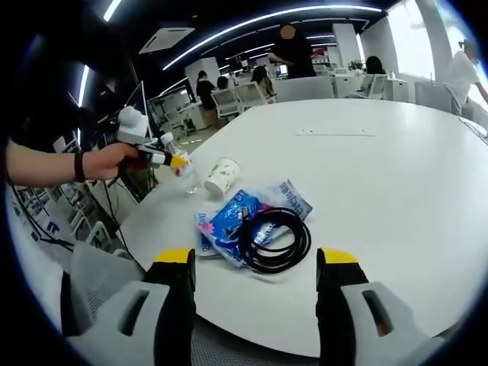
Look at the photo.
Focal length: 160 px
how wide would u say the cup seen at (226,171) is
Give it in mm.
Side to side, the width of the cup seen at (226,171) is about 56 mm.
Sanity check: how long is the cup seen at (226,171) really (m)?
Judging from the image, the cup seen at (226,171) is about 0.099 m long.
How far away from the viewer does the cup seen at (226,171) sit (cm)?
The cup seen at (226,171) is at a depth of 37.5 cm.
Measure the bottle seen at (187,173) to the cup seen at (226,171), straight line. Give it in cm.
The direct distance between the bottle seen at (187,173) and the cup seen at (226,171) works out to 10.6 cm.
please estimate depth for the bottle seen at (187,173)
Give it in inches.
Measured from the camera, the bottle seen at (187,173) is 15.3 in away.
